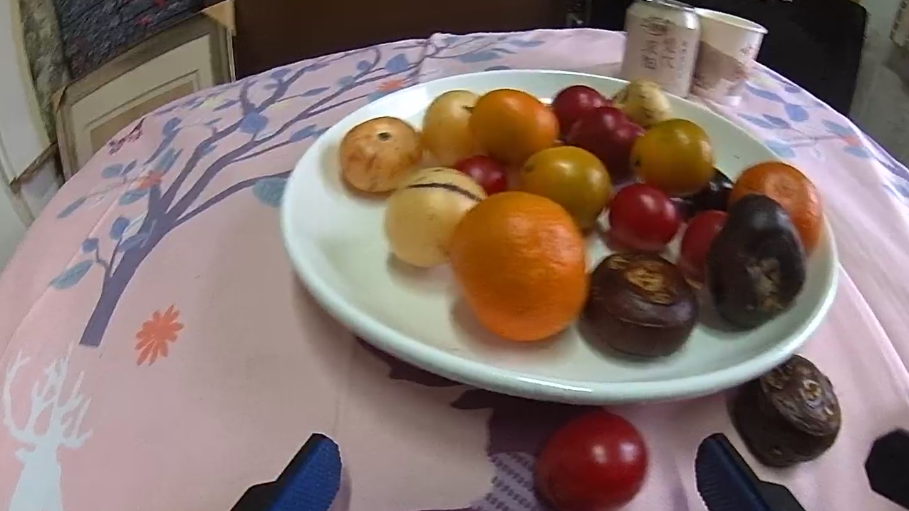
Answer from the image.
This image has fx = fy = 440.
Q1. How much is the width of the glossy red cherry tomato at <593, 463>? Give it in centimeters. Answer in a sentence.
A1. Measured across, the glossy red cherry tomato at <593, 463> comes to 3.1 centimetres.

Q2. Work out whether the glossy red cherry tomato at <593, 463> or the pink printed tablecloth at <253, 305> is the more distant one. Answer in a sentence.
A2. Looking at the glossy red cherry tomato at <593, 463> and the pink printed tablecloth at <253, 305>, the one further back is the pink printed tablecloth.

